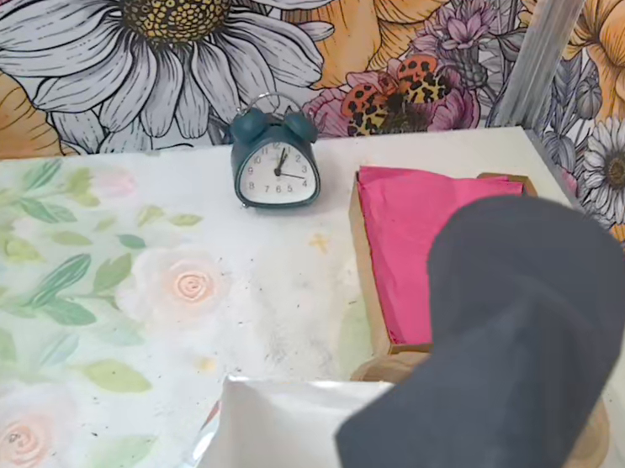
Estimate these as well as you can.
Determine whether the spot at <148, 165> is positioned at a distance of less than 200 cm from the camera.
yep
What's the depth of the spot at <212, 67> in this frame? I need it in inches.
27.4 in
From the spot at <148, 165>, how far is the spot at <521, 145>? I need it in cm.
46.5 cm
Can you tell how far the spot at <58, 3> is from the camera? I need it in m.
0.624 m
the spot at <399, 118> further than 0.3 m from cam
yep
